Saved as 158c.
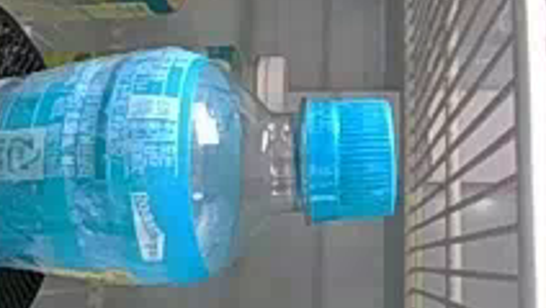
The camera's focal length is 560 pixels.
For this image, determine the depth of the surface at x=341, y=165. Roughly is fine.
roughly 14 cm
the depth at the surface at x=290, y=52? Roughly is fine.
roughly 54 cm
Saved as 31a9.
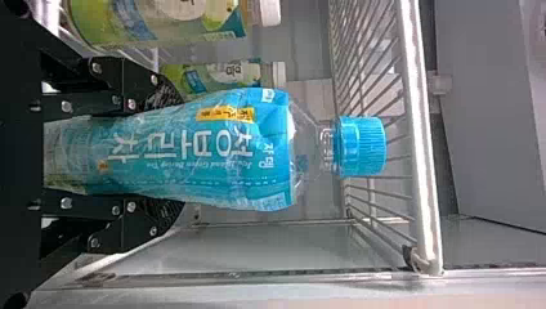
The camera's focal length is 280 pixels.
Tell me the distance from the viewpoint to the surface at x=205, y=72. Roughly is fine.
roughly 38 cm
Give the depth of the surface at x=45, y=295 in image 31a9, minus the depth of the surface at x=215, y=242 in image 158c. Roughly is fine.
8 cm
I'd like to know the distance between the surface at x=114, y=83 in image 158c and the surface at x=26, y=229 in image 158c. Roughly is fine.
roughly 4 cm
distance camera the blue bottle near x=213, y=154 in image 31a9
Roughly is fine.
roughly 12 cm
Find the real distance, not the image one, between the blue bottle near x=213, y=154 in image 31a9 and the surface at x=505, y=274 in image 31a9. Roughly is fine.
roughly 25 cm
